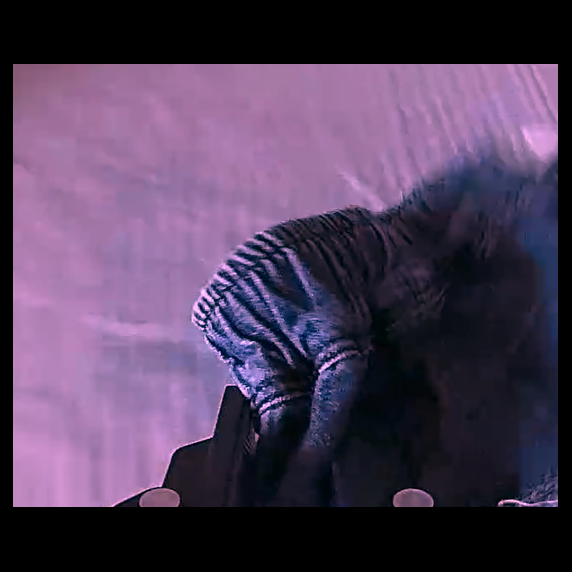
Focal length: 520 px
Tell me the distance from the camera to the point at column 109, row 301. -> 19.7 centimeters.
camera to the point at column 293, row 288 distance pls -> 11.2 centimeters.
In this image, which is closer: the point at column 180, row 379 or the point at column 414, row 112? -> The point at column 180, row 379.
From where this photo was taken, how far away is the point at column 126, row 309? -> 19.6 centimeters.
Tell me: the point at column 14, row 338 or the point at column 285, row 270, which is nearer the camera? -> The point at column 285, row 270.
